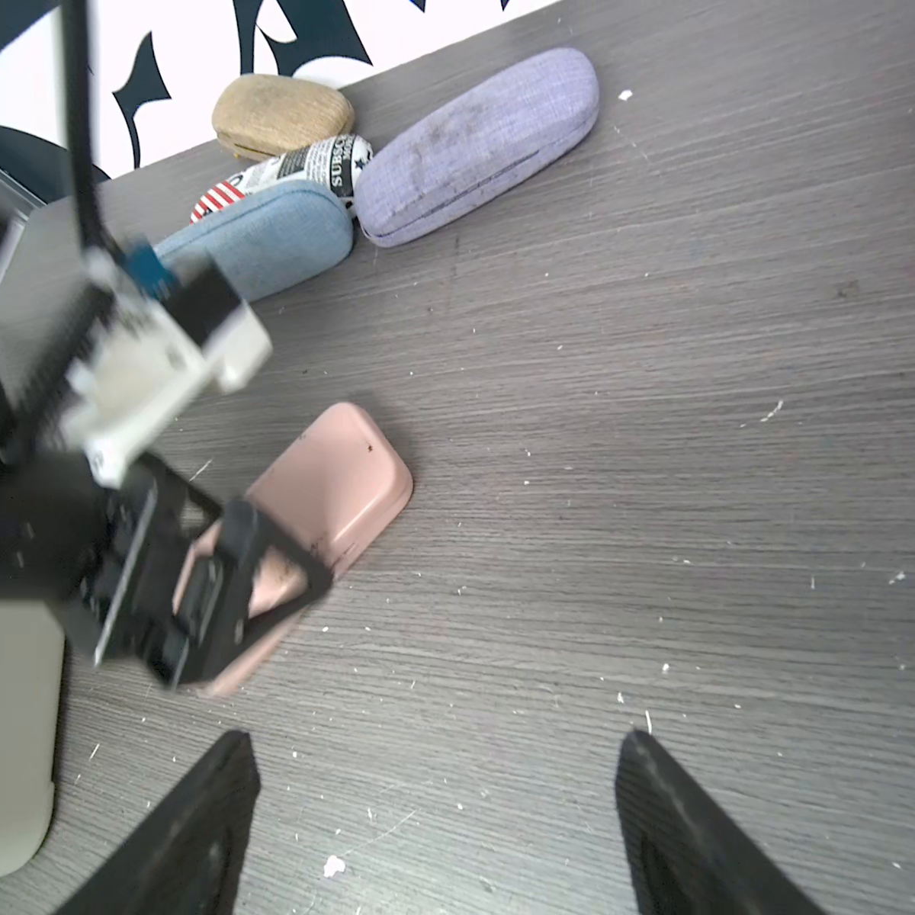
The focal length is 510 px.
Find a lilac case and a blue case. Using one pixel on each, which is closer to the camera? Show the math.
Lilac case: pixel (497, 135), depth ≈ 29.4 cm
Blue case: pixel (279, 236), depth ≈ 33.7 cm
Comparison: 29.4 < 33.7
Closer: lilac case
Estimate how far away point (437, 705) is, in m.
0.239
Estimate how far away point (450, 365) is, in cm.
30.1
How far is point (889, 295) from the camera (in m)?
0.217
